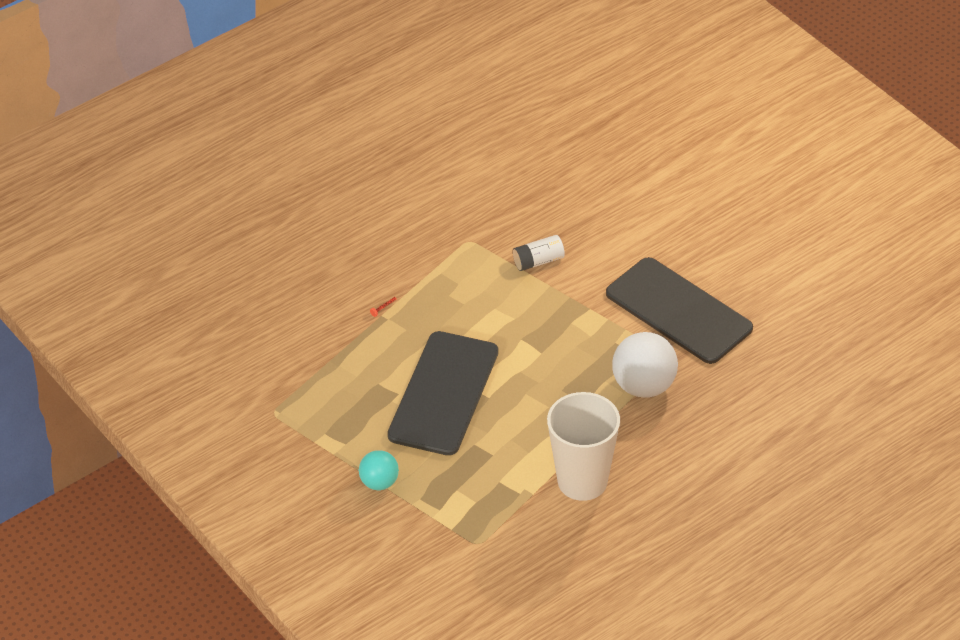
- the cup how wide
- Around 0.06 m.
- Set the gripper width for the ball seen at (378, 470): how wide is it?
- Around 0.04 m.
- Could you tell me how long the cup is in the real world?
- Around 0.11 m.
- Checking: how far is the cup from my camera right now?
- Around 2.71 m.
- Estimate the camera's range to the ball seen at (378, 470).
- Around 2.68 m.
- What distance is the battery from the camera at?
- Around 2.90 m.
